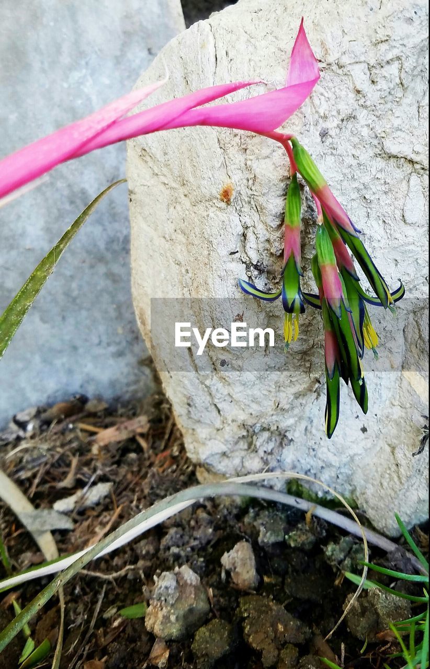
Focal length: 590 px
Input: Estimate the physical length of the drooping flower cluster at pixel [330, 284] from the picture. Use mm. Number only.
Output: 122
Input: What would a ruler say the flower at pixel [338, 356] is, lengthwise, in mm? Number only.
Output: 81
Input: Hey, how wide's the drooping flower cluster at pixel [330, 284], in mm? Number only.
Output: 68
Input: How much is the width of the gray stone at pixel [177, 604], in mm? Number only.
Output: 39
